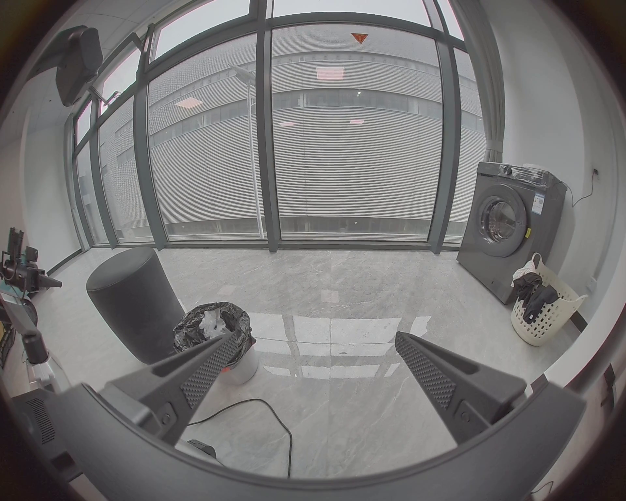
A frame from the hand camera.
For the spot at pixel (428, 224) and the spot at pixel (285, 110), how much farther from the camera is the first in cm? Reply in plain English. Close to 33 cm.
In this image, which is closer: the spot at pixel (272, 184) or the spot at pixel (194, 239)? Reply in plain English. It's the spot at pixel (272, 184).
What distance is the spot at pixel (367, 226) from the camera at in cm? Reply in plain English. Close to 144 cm.
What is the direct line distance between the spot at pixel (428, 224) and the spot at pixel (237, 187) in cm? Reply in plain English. It comes to 177 cm.
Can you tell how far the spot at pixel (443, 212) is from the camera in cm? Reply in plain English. Looks like 118 cm.
